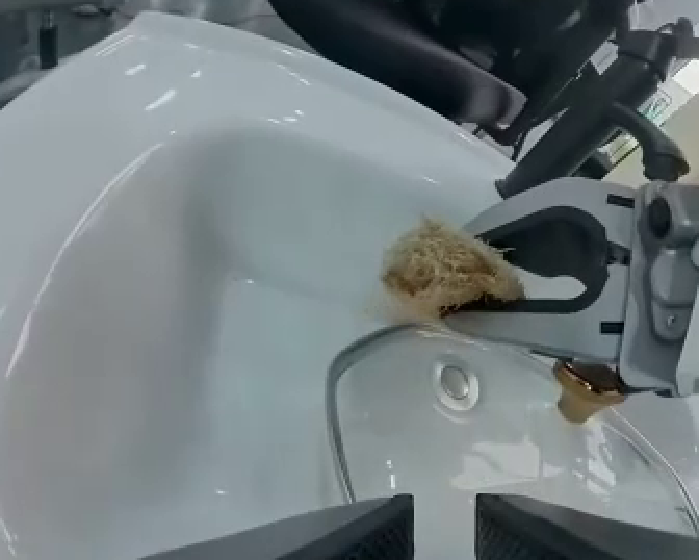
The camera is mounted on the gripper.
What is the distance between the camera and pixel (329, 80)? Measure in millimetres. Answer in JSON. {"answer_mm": 243}
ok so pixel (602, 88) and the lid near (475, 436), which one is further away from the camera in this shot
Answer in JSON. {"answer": "lid near (475, 436)"}
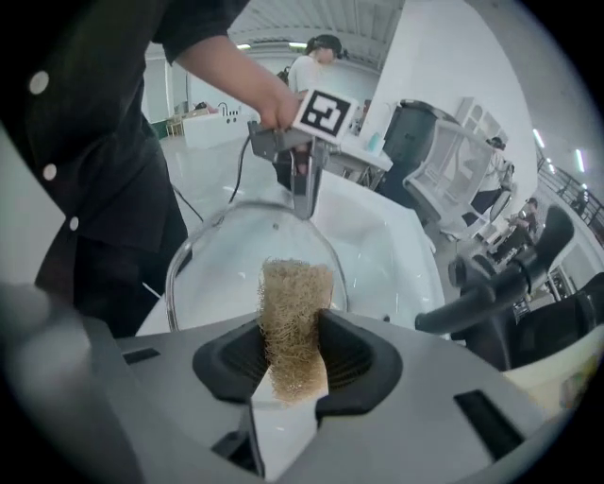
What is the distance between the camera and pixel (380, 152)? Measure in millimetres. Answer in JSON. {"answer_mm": 866}
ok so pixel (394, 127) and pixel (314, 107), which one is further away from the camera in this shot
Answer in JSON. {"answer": "pixel (394, 127)"}
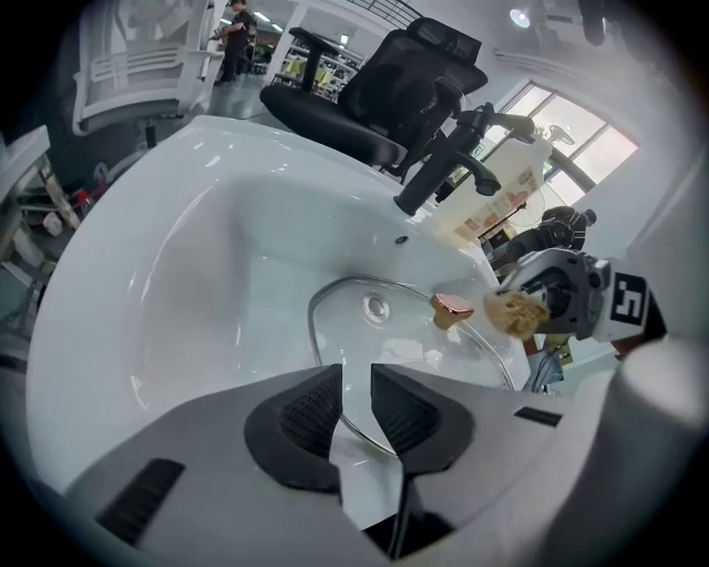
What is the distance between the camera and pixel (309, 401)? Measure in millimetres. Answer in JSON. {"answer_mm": 72}
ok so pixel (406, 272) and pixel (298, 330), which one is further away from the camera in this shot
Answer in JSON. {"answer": "pixel (406, 272)"}
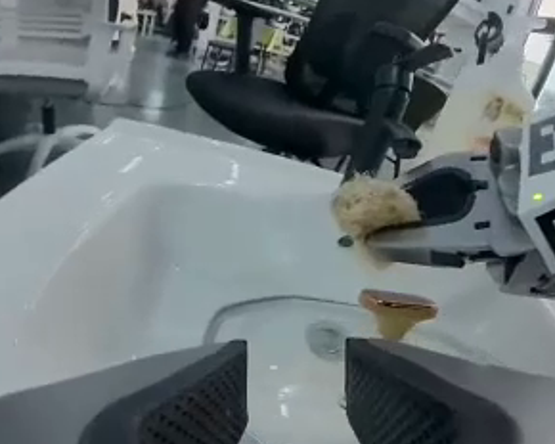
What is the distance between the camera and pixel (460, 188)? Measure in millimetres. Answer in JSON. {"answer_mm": 213}
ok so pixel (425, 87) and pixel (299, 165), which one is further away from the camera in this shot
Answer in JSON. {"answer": "pixel (425, 87)"}
